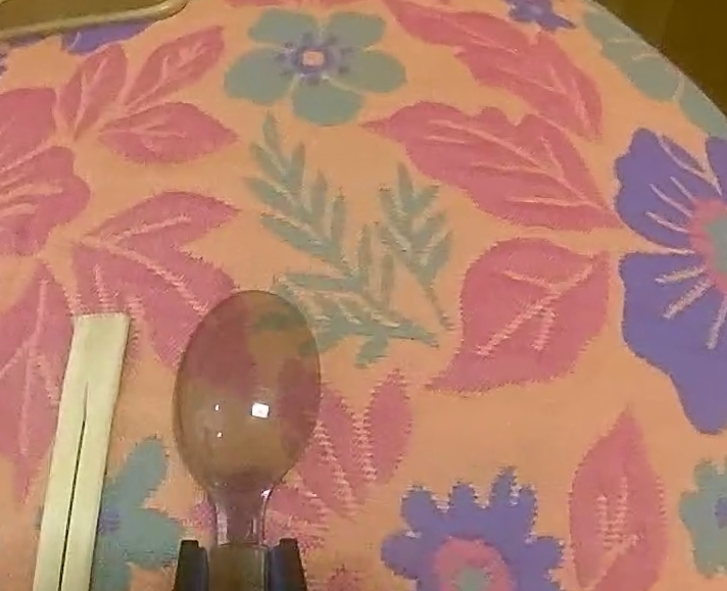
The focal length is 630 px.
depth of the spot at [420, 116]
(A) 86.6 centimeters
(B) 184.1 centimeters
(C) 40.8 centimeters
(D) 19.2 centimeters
D
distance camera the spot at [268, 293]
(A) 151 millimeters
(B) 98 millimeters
A
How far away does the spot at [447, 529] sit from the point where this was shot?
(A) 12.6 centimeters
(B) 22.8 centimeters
A
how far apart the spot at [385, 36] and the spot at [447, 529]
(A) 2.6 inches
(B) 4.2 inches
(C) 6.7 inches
C
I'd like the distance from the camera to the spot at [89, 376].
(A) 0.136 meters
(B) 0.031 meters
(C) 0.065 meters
A
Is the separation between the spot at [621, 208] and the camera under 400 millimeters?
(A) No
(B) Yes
B
